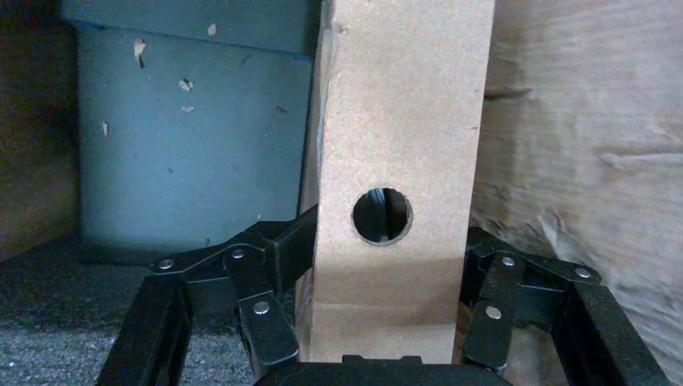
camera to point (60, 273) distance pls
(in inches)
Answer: 9.4
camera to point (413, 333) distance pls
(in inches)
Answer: 4.9
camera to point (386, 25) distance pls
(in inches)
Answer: 4.4
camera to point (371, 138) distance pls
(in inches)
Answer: 4.5
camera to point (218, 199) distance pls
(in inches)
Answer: 11.4
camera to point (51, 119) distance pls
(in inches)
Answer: 10.1
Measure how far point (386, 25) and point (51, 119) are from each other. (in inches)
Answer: 10.7
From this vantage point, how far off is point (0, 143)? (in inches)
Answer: 9.2
